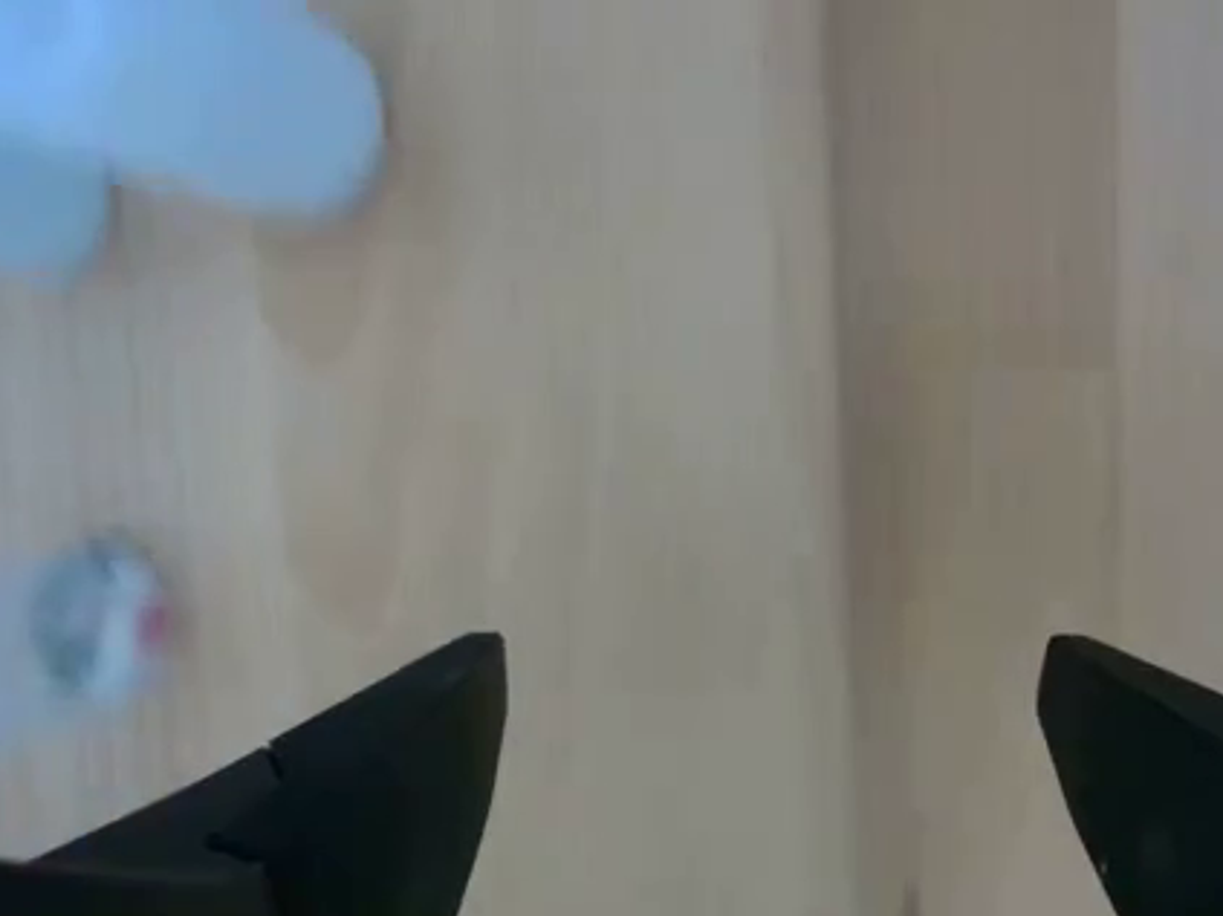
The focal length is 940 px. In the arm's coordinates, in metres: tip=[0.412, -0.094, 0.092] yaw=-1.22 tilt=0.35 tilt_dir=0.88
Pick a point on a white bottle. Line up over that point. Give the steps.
White bottle: pixel (209, 91)
Spot straight below the gripper: (799, 625)
Offset right in the image ≈ -0.076 m
Offset up in the image ≈ 0.077 m
Image right, in the arm's axes = (cos(yaw), sin(yaw)) = (cos(-1.22), sin(-1.22)) = (0.344, -0.939)
Image up, in the arm's axes = (-sin(yaw), cos(yaw)) = (0.939, 0.344)
Move = offset right × image right + offset up × image up = -0.076 × (0.344, -0.939) + 0.077 × (0.939, 0.344) = (0.046, 0.098) m
New position = tip + move = (0.412, -0.094) + (0.046, 0.098) = (0.458, 0.004) m
Length of the move = √(0.046² + 0.098²) = 0.108 m
Lined up before the move (within 0.02 m)? 0.108 ≥ 0.02, so no
